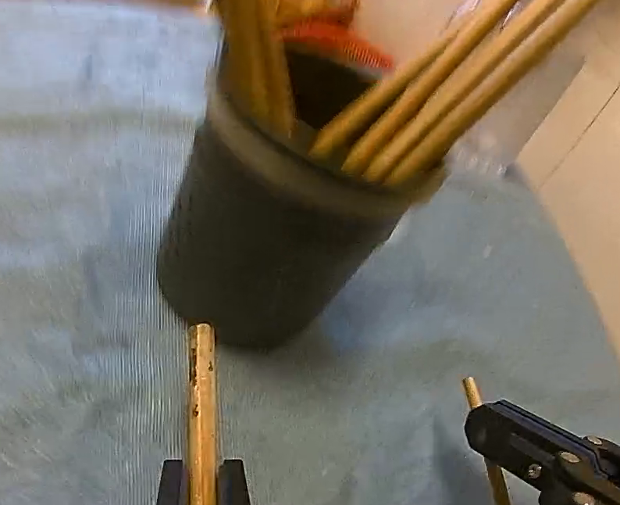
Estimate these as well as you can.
The spot at [364, 246] lies at roughly 16.2 cm from the camera.
The estimated depth of the spot at [69, 466] from the camera is 13.3 cm.
Of the two, the spot at [574, 231] and the spot at [84, 190], the farther is the spot at [574, 231].
The range from the camera to the spot at [594, 281] is 51.2 cm.
